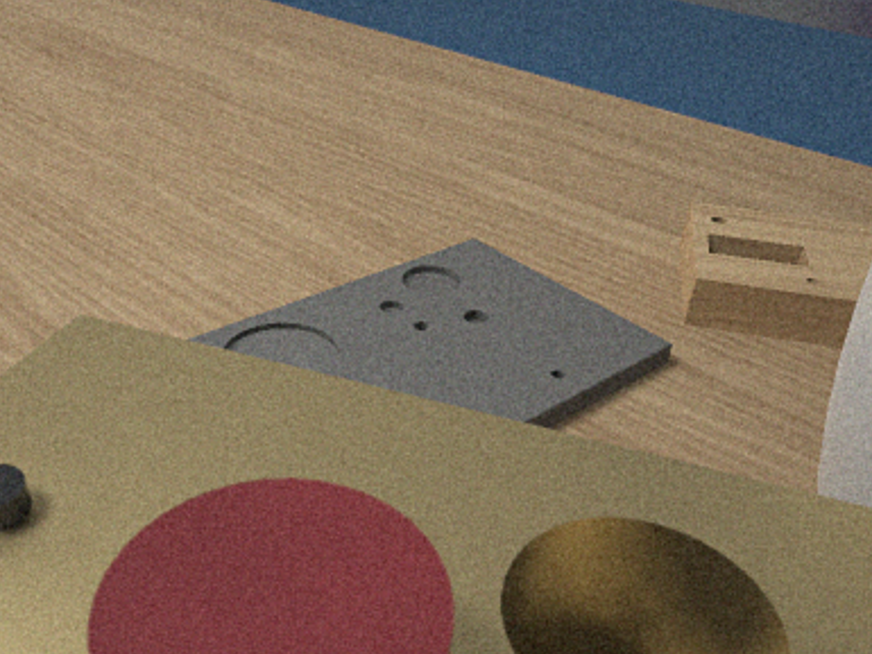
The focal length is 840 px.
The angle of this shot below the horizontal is 32 deg.
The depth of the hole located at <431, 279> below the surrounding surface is 0.4cm.
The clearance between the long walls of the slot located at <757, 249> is 2.1cm.
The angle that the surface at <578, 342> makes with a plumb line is 90 deg.
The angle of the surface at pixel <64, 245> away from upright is 90 deg.
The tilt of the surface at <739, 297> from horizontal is 89 deg.
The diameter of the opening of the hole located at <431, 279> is 2.8cm.
